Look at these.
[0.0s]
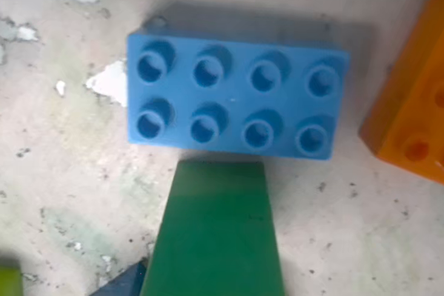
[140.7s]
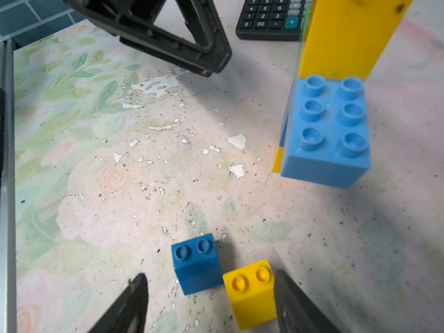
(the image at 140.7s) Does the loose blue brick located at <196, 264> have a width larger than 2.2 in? nope
